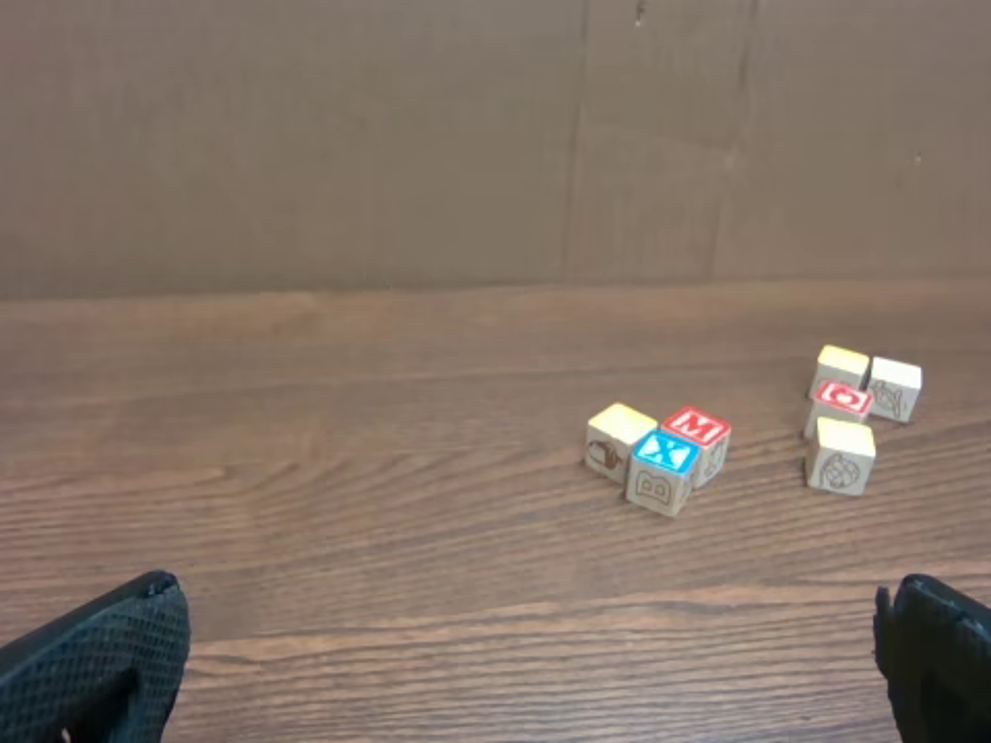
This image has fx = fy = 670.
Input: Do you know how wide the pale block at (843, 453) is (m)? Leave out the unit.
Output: 0.03
